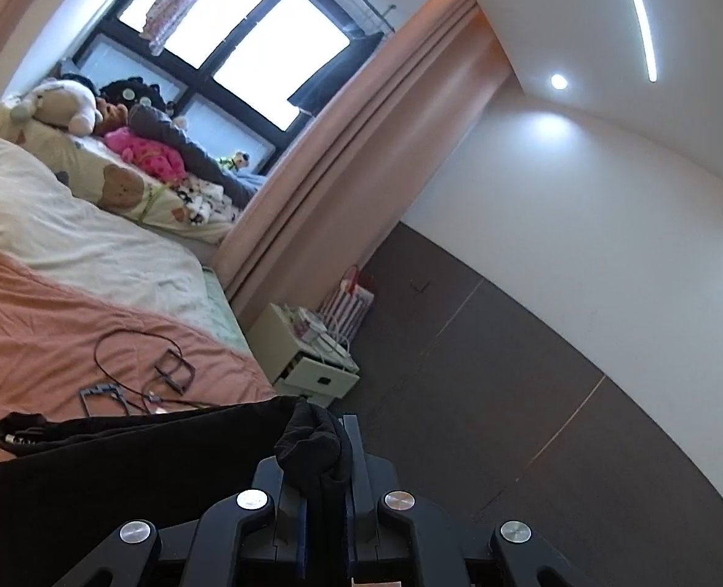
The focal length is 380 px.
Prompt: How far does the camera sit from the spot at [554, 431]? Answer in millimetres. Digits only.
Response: 1198

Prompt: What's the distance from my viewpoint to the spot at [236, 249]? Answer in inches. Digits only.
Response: 57.0

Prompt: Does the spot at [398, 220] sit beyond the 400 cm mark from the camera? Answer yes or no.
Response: No

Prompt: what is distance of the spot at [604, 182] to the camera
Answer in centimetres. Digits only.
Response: 141.7

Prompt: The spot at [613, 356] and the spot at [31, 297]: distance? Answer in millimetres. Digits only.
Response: 1742

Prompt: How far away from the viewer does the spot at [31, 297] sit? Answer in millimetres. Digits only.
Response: 530

